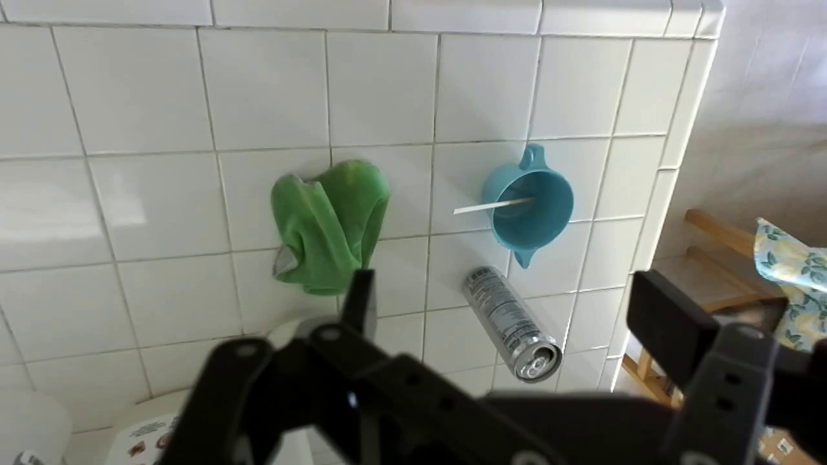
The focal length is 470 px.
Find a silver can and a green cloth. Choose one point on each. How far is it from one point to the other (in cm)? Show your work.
Silver can: pixel (512, 323), depth ≈ 50.5 cm
Green cloth: pixel (329, 233), depth ≈ 49.3 cm
Gap across the image ≈ 21.5 cm
Depth gap = 50.5 - 49.3 = 1.2 cm
Total distance = √(gap across the image² + depth gap²) = √(21.5² + 1.2²) = 21.5 cm
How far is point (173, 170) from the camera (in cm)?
46.0
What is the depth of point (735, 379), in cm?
9.1
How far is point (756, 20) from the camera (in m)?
1.593
